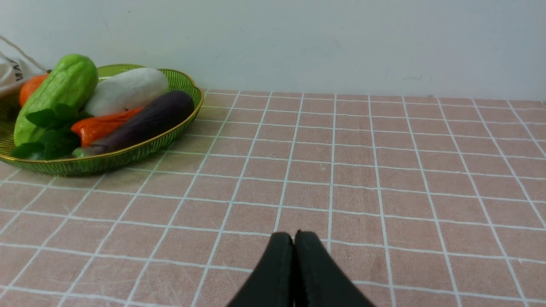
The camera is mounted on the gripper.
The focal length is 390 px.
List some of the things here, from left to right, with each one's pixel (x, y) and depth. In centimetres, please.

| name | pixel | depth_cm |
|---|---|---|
| green basket | [10, 106] | 45.0 |
| orange-red pepper | [31, 85] | 43.9 |
| dark green leafy vegetable | [47, 119] | 38.4 |
| dark green leafy vegetable | [53, 144] | 39.0 |
| dark green leafy vegetable | [65, 112] | 39.2 |
| green cucumber | [74, 79] | 39.3 |
| orange-red pepper | [90, 130] | 38.6 |
| white vegetable | [135, 88] | 45.1 |
| purple eggplant | [172, 108] | 42.5 |

